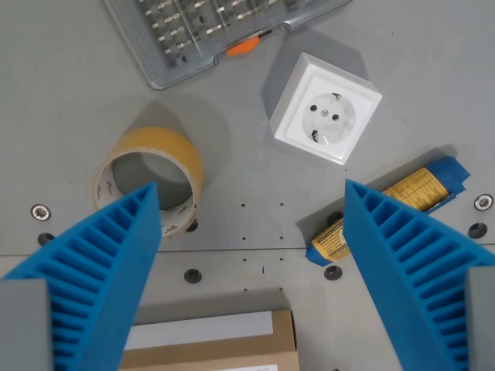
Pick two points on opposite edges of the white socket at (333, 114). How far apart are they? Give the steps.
Actual size ≈ 6.9 cm
Endpoints: (283, 92), (363, 128)
Size in the image = sqrt((363 - 283)^2 + (128 - 92)^2) = 88 px
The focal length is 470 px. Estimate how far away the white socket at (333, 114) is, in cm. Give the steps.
Depth = focal length * actual size / size in the image = 470 * 6.9 / 88 = 36.9 cm
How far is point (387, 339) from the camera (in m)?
0.511
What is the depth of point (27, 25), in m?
0.361
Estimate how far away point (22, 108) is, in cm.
39.1
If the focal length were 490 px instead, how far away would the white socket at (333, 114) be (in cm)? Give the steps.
Depth = focal length * actual size / size in the image = 490 * 6.9 / 88 = 38.4 cm
